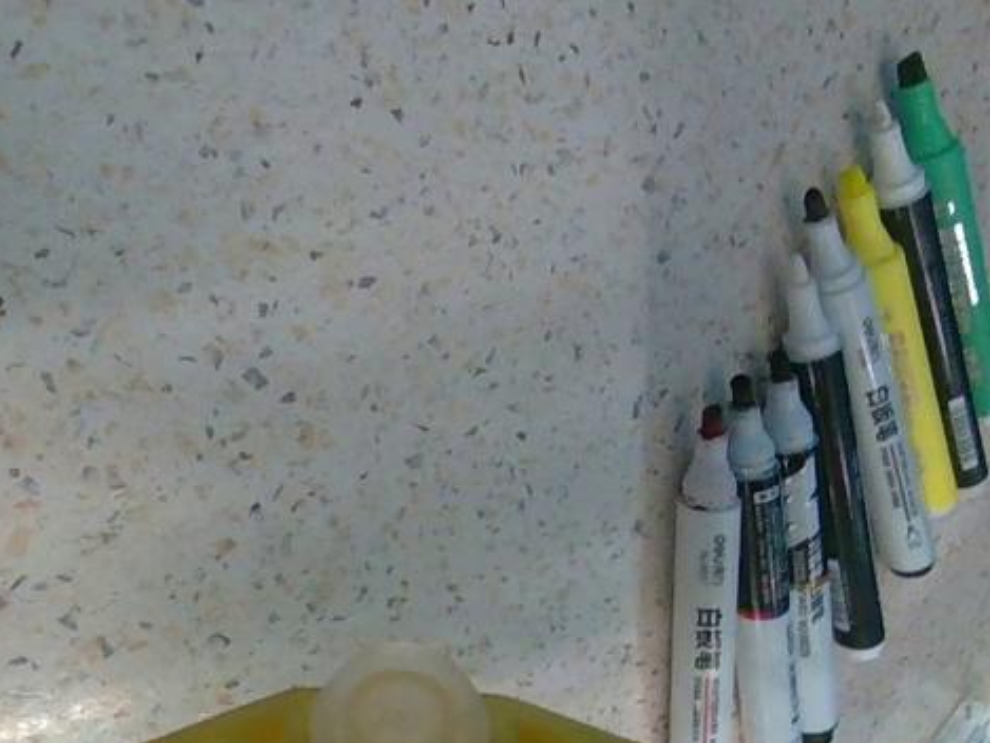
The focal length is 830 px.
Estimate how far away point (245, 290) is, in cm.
14.6
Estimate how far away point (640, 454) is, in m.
0.204
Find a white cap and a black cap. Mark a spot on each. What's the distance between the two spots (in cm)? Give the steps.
White cap: pixel (898, 180), depth ≈ 20.9 cm
Black cap: pixel (912, 74), depth ≈ 20.5 cm
Gap in the image plane ≈ 2.6 cm
Depth gap = 20.9 − 20.5 = 0.4 cm
Distance = √(gap in the image plane² + depth gap²) = √(2.6² + 0.4²) = 2.6 cm
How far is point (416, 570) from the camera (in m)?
0.180
